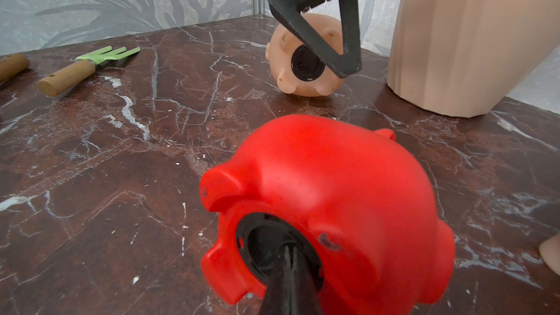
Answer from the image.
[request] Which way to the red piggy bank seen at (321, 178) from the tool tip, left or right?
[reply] Right
